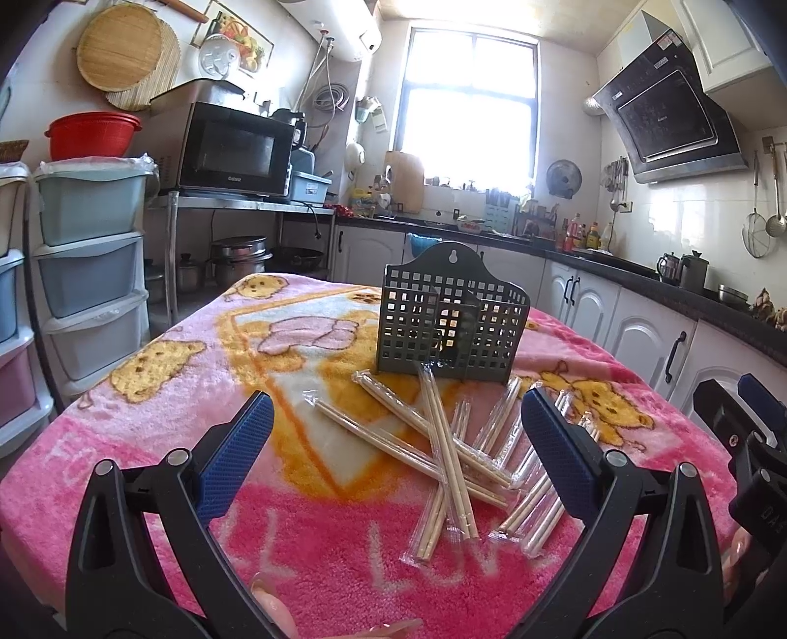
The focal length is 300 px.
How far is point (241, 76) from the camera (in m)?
1.005
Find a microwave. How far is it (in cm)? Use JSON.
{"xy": [231, 153], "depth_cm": 71.9}
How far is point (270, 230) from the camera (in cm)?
169.4
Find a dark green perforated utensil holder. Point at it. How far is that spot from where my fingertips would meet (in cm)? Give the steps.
Where the fingertips would meet: pixel (392, 392), depth: about 13.1 cm
Dark green perforated utensil holder: pixel (450, 327), depth: about 35.9 cm
Forward = object depth - fingertip depth = 35.9 - 13.1 = 22.8 cm
Right of the fingertips: about 7.0 cm
Down from the fingertips: about -1.8 cm
Total distance = sqrt(forward^2 + right^2 + down^2) = sqrt(22.8^2 + 7.0^2 + (-1.8)^2) = 23.9 cm
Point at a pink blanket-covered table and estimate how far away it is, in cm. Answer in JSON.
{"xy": [163, 393], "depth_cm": 23.7}
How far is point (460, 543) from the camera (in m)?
0.147
